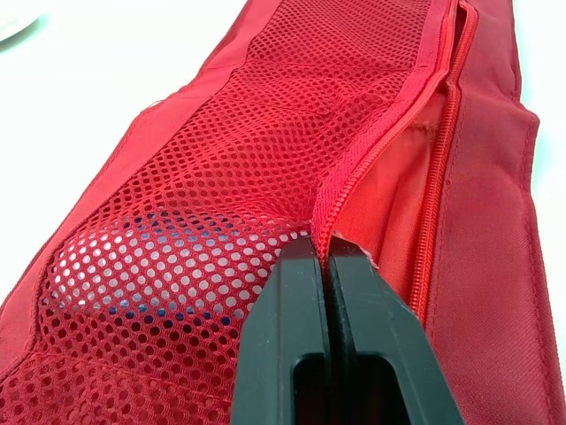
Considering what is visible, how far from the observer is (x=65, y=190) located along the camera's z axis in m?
0.160

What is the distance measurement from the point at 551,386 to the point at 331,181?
7.7 centimetres

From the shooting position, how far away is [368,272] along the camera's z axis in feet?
0.233

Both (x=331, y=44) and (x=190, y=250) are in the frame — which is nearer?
(x=190, y=250)

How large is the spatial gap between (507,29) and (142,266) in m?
0.212

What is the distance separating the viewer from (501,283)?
0.337 feet

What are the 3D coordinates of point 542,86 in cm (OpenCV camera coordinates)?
(12.3, -6.0, 16.4)

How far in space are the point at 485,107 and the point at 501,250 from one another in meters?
0.066

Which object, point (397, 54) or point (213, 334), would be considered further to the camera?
point (397, 54)

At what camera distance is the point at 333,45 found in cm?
16.8

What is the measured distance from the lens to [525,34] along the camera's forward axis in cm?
19.3

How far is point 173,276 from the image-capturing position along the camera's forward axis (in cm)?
9.5

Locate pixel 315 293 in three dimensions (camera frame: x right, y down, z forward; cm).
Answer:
(0.6, 1.5, 6.6)

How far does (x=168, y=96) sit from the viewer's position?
0.186 meters

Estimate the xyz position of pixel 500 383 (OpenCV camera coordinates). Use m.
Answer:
(0.054, 0.043, 0.086)

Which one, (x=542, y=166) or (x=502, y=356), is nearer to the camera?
(x=502, y=356)

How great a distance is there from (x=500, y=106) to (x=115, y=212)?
15.8 centimetres

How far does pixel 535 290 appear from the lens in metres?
0.101

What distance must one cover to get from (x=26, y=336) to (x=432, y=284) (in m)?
0.119

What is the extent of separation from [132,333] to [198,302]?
0.020m

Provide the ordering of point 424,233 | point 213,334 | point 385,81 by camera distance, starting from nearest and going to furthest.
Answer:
point 213,334, point 424,233, point 385,81

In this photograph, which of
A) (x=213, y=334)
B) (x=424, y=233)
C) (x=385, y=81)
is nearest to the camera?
(x=213, y=334)

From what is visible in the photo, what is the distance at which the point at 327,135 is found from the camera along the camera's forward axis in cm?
13.1
